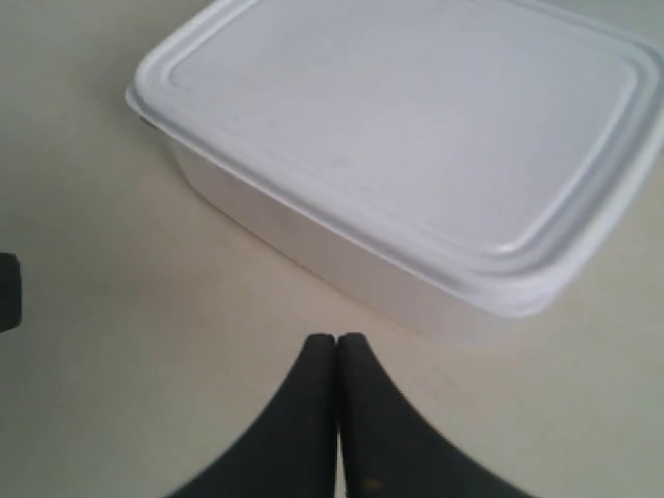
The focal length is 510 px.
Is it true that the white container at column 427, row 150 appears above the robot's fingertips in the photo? yes
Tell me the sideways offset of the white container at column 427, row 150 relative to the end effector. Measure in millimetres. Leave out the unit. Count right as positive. 34
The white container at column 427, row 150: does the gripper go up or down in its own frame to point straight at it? up
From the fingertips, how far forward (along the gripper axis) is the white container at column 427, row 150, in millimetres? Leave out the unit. 78
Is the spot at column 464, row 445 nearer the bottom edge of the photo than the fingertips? yes
